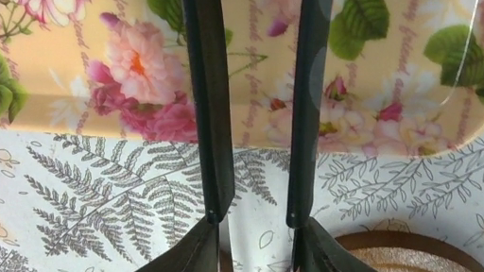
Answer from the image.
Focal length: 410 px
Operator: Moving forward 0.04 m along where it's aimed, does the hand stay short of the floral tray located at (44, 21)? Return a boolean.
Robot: True
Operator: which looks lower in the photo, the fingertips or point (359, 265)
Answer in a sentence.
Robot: Point (359, 265) is lower in the photo.
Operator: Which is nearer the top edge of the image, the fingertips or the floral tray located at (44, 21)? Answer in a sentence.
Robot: The floral tray located at (44, 21) is closer to the top edge than the fingertips.
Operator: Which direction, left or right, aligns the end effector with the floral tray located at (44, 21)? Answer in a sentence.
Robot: The side of the gripper that the floral tray located at (44, 21) is on is the left.
